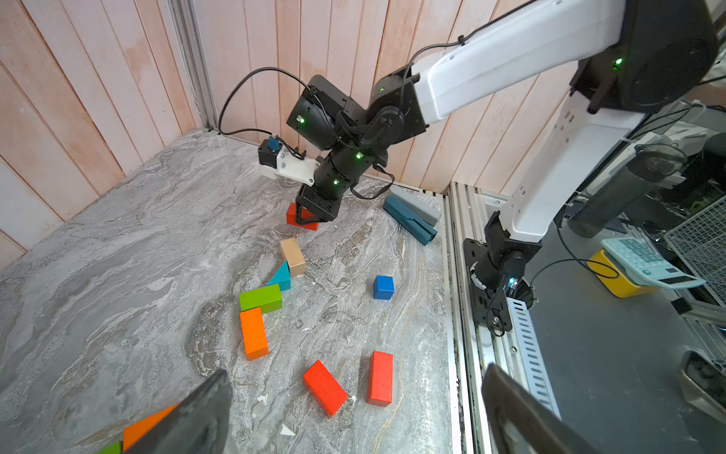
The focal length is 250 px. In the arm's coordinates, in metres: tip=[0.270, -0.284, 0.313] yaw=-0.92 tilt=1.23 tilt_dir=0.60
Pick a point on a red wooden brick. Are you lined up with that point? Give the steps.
Red wooden brick: at (329, 394)
Spot straight below the gripper: (324, 453)
Gap right in the picture ≈ 0.001 m
Gap up in the picture ≈ 0.054 m
Picture right, in the arm's axes = (cos(yaw), sin(yaw)) = (cos(-0.92), sin(-0.92)) = (0.606, -0.796)
Picture up, in the arm's axes = (-sin(yaw), cos(yaw)) = (0.796, 0.606)
Move = gap right * picture right + gap up * picture up = 0.001 * (0.606, -0.796) + 0.054 * (0.796, 0.606) = (0.044, 0.032) m
New position = tip + move = (0.270, -0.284) + (0.044, 0.032) = (0.314, -0.252) m
Length of the move = sqrt(0.044^2 + 0.032^2) = 0.054 m
Lined up (within 0.02 m)? 0.054 >= 0.02, so no
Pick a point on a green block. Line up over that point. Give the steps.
Green block: at (266, 298)
Spot straight below the gripper: (324, 453)
Gap right in the picture ≈ -0.106 m
Gap up in the picture ≈ 0.170 m
Picture right, in the arm's axes = (cos(yaw), sin(yaw)) = (cos(-0.92), sin(-0.92)) = (0.606, -0.796)
Picture up, in the arm's axes = (-sin(yaw), cos(yaw)) = (0.796, 0.606)
Move = gap right * picture right + gap up * picture up = -0.106 * (0.606, -0.796) + 0.170 * (0.796, 0.606) = (0.071, 0.187) m
New position = tip + move = (0.270, -0.284) + (0.071, 0.187) = (0.341, -0.097) m
Length of the move = sqrt(0.071^2 + 0.187^2) = 0.200 m
Lined up to begin with (within 0.02 m)? 0.200 >= 0.02, so no
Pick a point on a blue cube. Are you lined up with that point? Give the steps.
Blue cube: at (384, 281)
Spot straight below the gripper: (324, 453)
Gap right in the picture ≈ 0.085 m
Gap up in the picture ≈ 0.221 m
Picture right, in the arm's axes = (cos(yaw), sin(yaw)) = (cos(-0.92), sin(-0.92)) = (0.606, -0.796)
Picture up, in the arm's axes = (-sin(yaw), cos(yaw)) = (0.796, 0.606)
Move = gap right * picture right + gap up * picture up = 0.085 * (0.606, -0.796) + 0.221 * (0.796, 0.606) = (0.227, 0.066) m
New position = tip + move = (0.270, -0.284) + (0.227, 0.066) = (0.497, -0.218) m
Length of the move = sqrt(0.227^2 + 0.066^2) = 0.236 m
Lined up (within 0.02 m)? 0.236 >= 0.02, so no
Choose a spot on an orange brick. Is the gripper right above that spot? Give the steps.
Orange brick: at (250, 317)
Spot straight below the gripper: (324, 453)
Gap right in the picture ≈ -0.120 m
Gap up in the picture ≈ 0.141 m
Picture right, in the arm's axes = (cos(yaw), sin(yaw)) = (cos(-0.92), sin(-0.92)) = (0.606, -0.796)
Picture up, in the arm's axes = (-sin(yaw), cos(yaw)) = (0.796, 0.606)
Move = gap right * picture right + gap up * picture up = -0.120 * (0.606, -0.796) + 0.141 * (0.796, 0.606) = (0.040, 0.181) m
New position = tip + move = (0.270, -0.284) + (0.040, 0.181) = (0.310, -0.103) m
Length of the move = sqrt(0.040^2 + 0.181^2) = 0.185 m
Lined up (within 0.02 m)? 0.185 >= 0.02, so no
